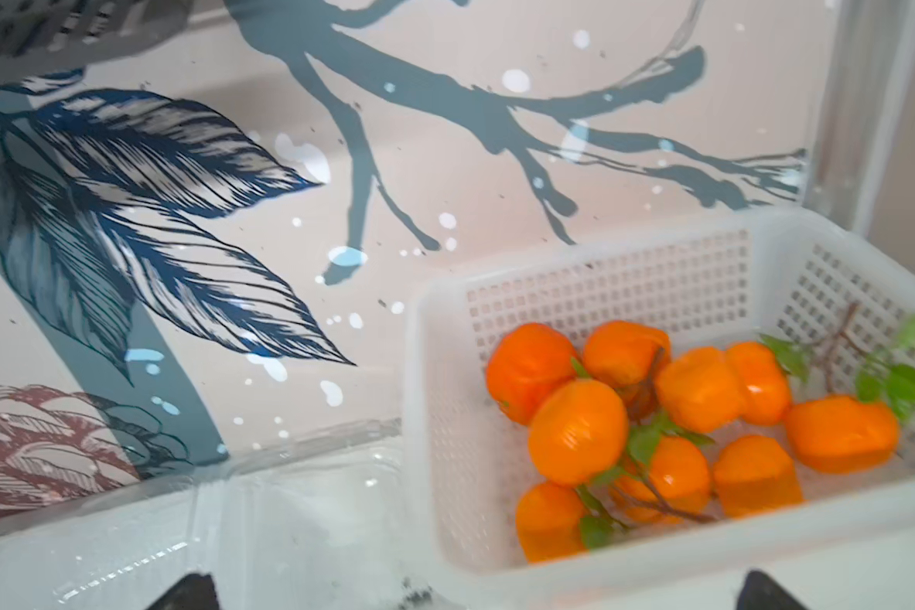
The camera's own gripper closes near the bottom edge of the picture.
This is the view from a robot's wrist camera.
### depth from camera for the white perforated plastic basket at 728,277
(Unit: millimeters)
The white perforated plastic basket at 728,277 sits about 466 millimetres away.

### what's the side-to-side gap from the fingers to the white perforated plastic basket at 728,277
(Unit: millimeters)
224 millimetres to the right.

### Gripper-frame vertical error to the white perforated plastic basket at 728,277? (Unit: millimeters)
The up/down move of the end effector in its own frame that lines it up with the white perforated plastic basket at 728,277 is 102 millimetres down.

